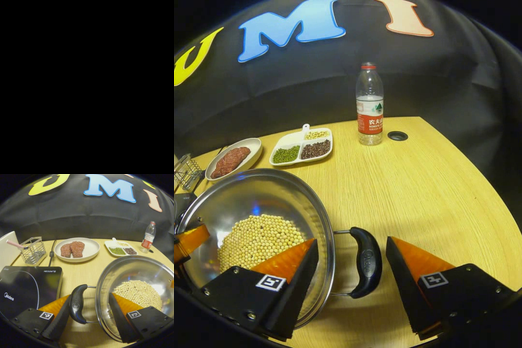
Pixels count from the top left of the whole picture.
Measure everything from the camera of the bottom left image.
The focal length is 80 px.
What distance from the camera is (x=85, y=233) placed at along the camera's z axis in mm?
485

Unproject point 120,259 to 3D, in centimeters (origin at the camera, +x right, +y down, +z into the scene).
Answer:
(8.5, -0.3, 18.6)

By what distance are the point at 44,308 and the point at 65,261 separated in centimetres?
23.0

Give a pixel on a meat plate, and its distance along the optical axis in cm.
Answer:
[76,249], 34.6 cm

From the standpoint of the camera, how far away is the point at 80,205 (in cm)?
34.8

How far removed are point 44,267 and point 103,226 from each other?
43.6 centimetres

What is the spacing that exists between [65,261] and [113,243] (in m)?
0.295

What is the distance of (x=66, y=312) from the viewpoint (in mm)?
89

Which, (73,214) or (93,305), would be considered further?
(73,214)

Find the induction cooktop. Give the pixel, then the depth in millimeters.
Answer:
(26,287), 136 millimeters

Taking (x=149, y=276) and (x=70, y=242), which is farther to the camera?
(x=70, y=242)

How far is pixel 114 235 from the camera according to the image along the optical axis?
491 mm

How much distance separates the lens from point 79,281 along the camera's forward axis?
22.9 centimetres

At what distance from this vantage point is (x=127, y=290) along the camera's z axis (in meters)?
0.183

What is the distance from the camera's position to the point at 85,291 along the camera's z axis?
0.663ft

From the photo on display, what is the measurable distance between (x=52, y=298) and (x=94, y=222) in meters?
0.483

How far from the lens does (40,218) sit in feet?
1.218

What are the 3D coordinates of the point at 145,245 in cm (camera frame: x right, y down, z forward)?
(34.5, -10.7, 35.5)

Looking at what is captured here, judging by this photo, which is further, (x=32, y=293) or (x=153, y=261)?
(x=153, y=261)
